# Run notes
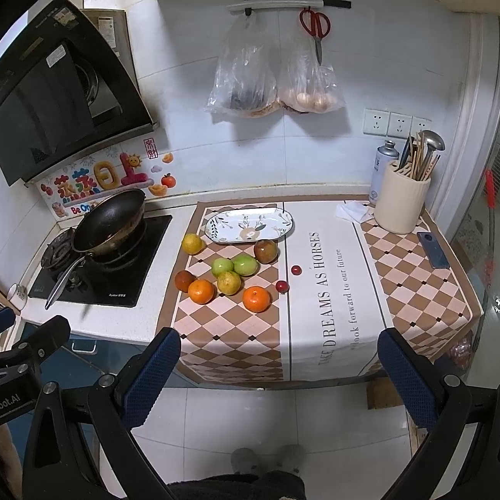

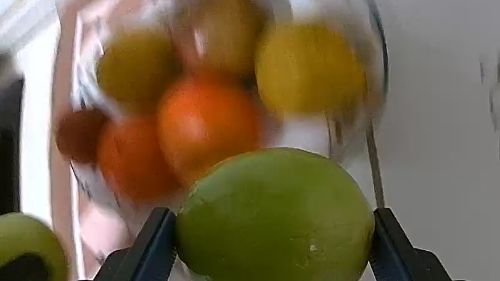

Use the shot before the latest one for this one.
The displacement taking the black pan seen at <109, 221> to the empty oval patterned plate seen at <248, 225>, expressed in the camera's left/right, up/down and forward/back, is 0.544 m to the right, 0.036 m down and 0.037 m forward.
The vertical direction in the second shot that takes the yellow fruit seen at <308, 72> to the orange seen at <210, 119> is down.
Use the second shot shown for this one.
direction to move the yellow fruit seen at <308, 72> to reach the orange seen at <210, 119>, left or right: left
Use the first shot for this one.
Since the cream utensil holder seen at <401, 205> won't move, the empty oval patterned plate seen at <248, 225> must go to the right in the image to meet it.
